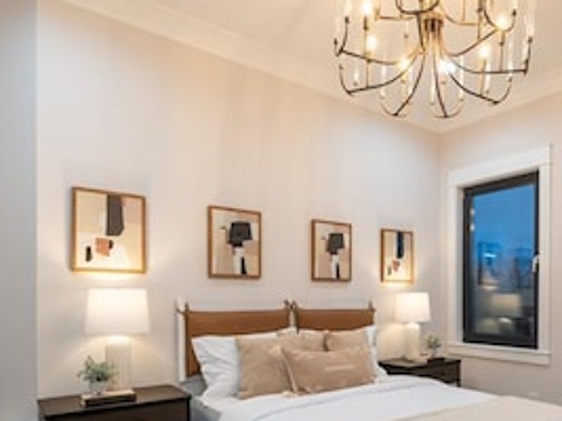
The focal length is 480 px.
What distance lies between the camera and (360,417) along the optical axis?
7.03 feet

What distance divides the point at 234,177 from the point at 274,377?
146 centimetres

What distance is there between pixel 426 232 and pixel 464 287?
0.65 m

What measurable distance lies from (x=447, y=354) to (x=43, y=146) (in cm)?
354

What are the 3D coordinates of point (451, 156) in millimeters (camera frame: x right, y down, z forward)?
(1708, -491, 4575)

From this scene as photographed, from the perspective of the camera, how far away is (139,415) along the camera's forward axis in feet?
8.44

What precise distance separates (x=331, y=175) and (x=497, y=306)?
189 centimetres

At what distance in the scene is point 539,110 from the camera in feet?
12.4

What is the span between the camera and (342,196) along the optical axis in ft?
13.2

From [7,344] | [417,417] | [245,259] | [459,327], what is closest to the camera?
[417,417]

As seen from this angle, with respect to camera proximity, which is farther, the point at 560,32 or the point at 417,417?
the point at 560,32

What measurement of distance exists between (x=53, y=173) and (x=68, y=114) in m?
0.36

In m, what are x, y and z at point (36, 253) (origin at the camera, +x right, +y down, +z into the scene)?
(-1.26, 0.29, 2.94)

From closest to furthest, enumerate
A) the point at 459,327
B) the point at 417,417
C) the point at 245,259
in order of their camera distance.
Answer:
the point at 417,417, the point at 245,259, the point at 459,327

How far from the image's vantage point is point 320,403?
2.47m

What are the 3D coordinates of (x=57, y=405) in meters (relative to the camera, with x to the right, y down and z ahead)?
(-1.12, 1.05, 2.63)

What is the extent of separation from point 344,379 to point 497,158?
2.49 meters

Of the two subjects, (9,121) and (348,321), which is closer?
(9,121)

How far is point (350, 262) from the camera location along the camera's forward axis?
13.0 ft

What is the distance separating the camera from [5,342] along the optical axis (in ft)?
9.41

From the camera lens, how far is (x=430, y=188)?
457 cm

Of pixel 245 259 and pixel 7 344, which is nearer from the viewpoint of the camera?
pixel 7 344

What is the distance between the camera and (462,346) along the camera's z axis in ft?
13.6
